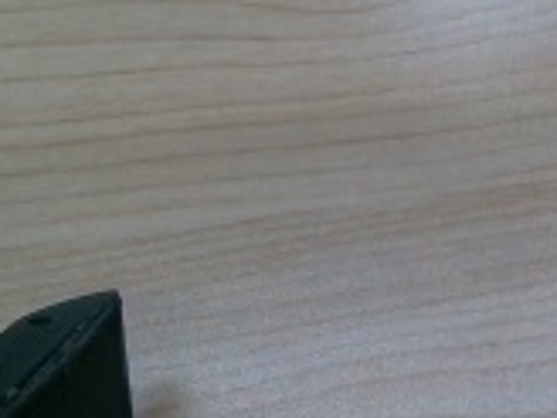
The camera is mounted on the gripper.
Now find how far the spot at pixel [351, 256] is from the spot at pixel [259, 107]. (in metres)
About 0.03 metres.
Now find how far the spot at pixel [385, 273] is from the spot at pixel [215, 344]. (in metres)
About 0.03 metres.
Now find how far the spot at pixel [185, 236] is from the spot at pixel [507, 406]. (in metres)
About 0.06 metres.
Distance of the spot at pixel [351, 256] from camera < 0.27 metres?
Yes
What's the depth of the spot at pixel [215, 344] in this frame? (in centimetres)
The depth is 11 centimetres.
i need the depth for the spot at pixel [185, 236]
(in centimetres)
The spot at pixel [185, 236] sits about 12 centimetres away.
